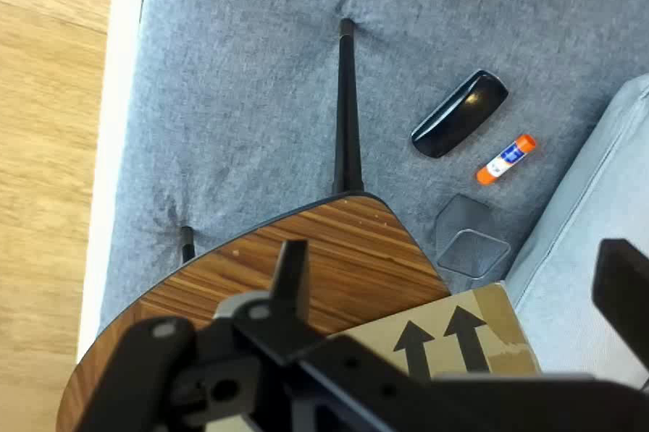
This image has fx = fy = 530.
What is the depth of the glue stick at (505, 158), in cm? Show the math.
Real size ≈ 10.7 cm
Edge pixels: (478, 181), (532, 138)
Apparent size = √((532 − 478)² + (181 − 138)²) = 69 px
Distance = focal length × real size / apparent size = 530 × 10.7 / 69 = 82.2 cm
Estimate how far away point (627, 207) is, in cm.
76.7
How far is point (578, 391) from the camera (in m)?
0.09
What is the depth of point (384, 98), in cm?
80.7
